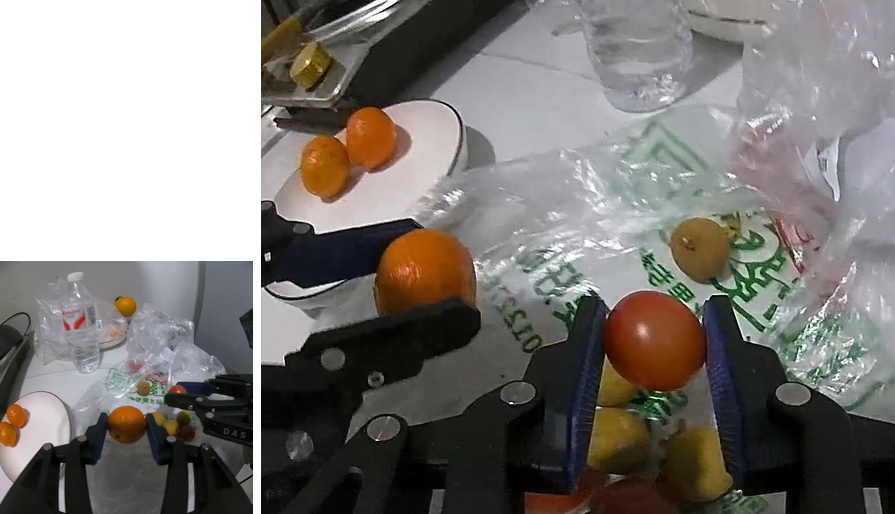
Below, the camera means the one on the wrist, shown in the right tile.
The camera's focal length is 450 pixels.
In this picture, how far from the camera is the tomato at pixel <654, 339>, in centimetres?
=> Around 10.8 cm.
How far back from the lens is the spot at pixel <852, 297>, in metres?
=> Roughly 0.147 m from the viewpoint.
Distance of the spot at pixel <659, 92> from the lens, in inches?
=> The camera is 10.4 in from the spot at pixel <659, 92>.
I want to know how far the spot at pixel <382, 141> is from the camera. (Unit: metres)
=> About 0.295 m.
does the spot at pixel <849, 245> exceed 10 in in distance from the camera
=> no
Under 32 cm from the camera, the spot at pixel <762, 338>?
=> yes
